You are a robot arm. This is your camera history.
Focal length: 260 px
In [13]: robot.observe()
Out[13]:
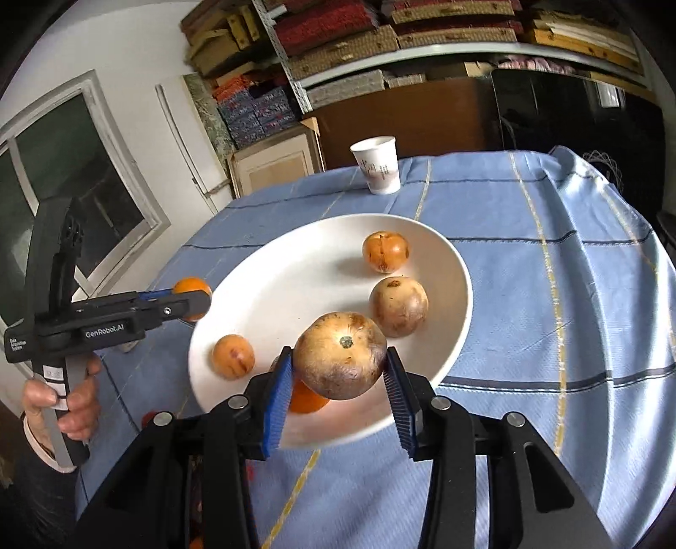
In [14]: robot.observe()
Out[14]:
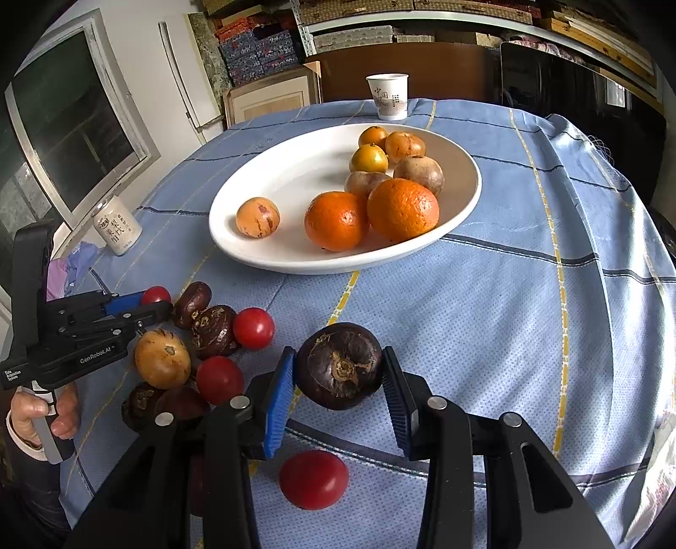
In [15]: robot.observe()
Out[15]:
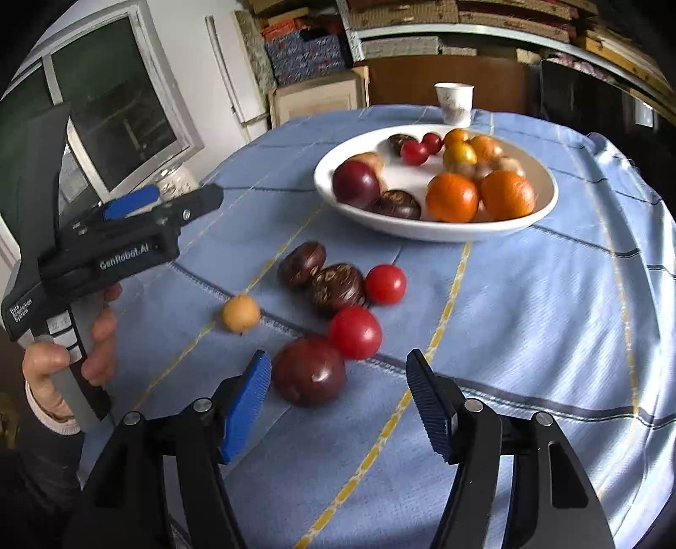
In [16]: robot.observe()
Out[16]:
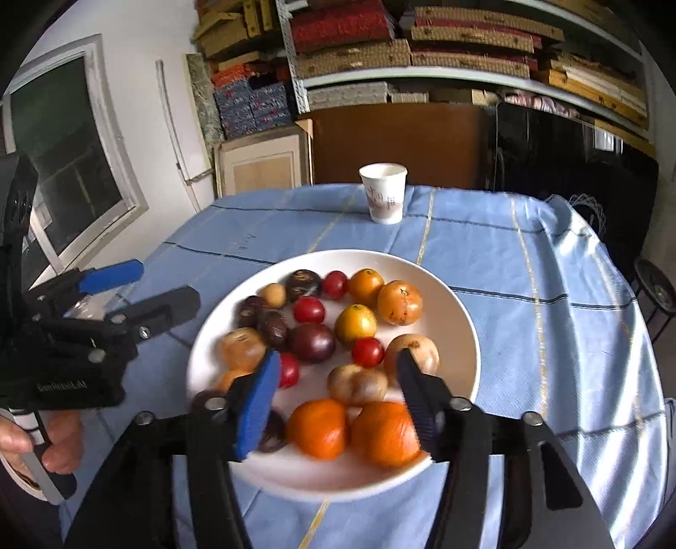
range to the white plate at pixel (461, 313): 21.5 centimeters.
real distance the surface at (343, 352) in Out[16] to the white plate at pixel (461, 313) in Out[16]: 11.3 centimeters.
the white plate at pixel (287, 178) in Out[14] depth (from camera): 28.9 centimeters.
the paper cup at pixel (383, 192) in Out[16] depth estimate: 37.0 centimeters.
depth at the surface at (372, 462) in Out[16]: 13.5 centimeters.
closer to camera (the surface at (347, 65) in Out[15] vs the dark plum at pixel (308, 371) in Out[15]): The dark plum at pixel (308, 371) in Out[15].
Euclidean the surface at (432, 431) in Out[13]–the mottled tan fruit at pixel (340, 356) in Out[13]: 5.0 centimeters.
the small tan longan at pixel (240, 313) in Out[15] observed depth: 17.4 centimeters.
